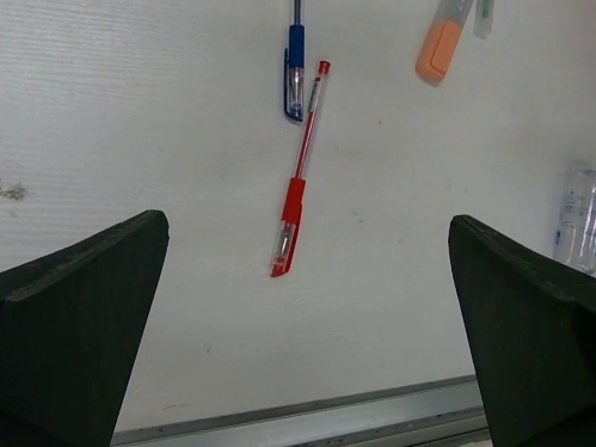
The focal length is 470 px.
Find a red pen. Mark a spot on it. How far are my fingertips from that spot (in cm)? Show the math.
Where the fingertips would meet: pixel (305, 221), depth ≈ 14.9 cm
Red pen: pixel (294, 200), depth ≈ 30.9 cm
Forward = object depth - fingertip depth = 30.9 - 14.9 = 16.0 cm
Right of the fingertips ≈ -1.3 cm
Down from the fingertips ≈ 0.4 cm
Distance = sqrt(forward^2 + right^2 + down^2) = sqrt(16.0^2 + (-1.3)^2 + 0.4^2) = 16.1 cm
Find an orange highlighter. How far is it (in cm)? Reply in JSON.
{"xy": [437, 53], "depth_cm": 35.0}
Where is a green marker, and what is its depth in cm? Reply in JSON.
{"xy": [485, 11], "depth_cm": 38.5}
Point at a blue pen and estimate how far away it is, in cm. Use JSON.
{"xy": [296, 35], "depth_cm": 31.3}
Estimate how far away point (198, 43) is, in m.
0.295
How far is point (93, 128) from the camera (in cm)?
27.0
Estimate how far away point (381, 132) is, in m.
0.343
